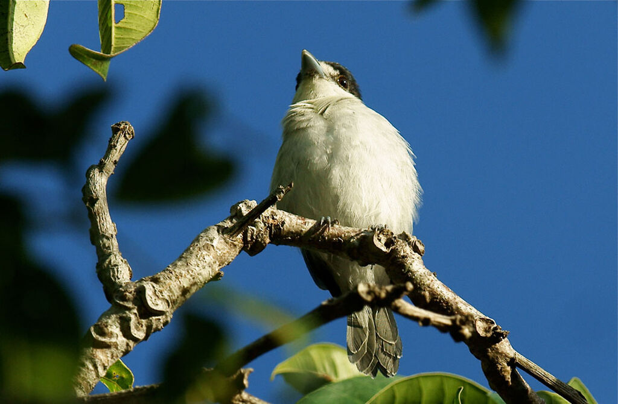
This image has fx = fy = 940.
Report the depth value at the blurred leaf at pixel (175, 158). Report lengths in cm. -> 40.2 cm
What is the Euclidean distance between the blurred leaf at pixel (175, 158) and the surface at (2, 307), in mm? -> 94 mm
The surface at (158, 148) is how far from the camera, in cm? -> 40.1 cm
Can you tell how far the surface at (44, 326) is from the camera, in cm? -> 38.3 cm
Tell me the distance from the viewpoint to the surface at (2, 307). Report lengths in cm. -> 38.3 cm
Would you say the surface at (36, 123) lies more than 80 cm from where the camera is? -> no
